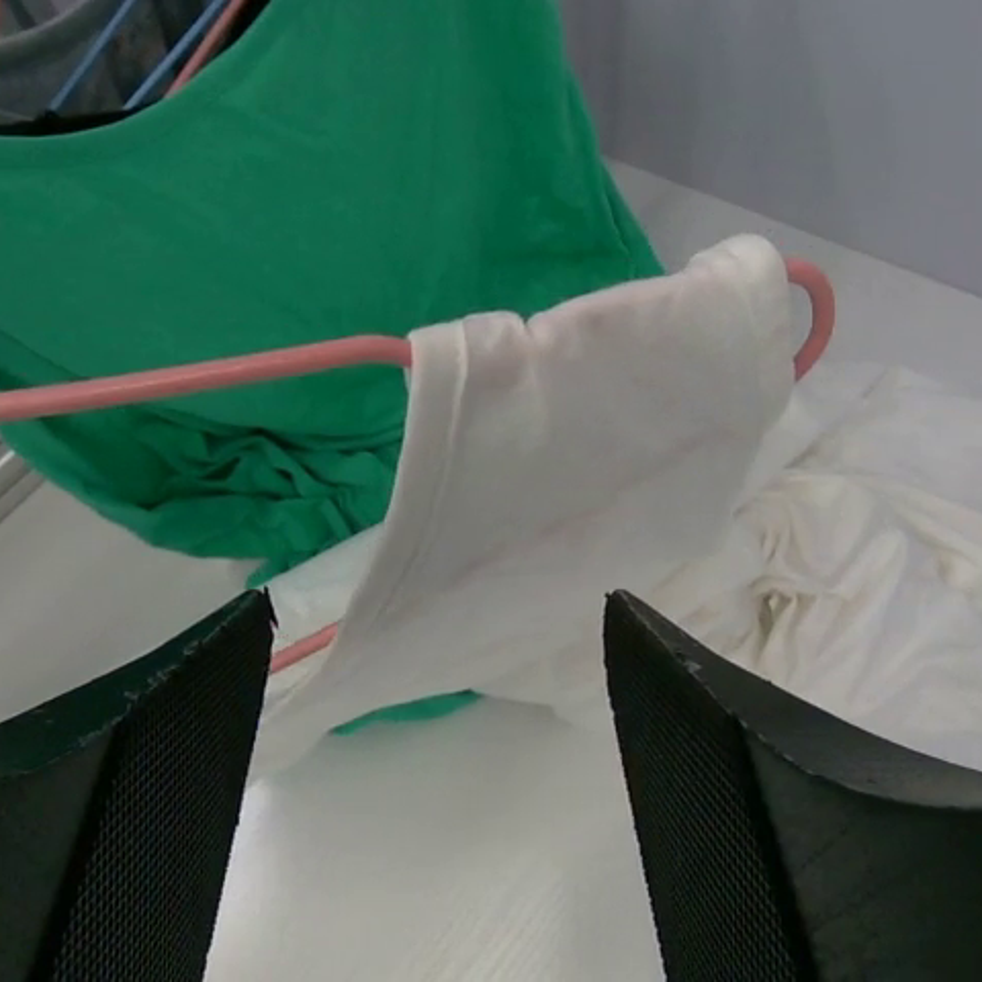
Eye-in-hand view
What's the spacing between the jaw tips and the green garment @ <381, 168>? (in inches) Answer in JSON. -> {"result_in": 11.4}
What's the sideways correction so the jaws line up with the grey garment @ <35, 60>? (in inches) Answer in JSON. Use signs: + is right. -> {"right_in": -6.6}
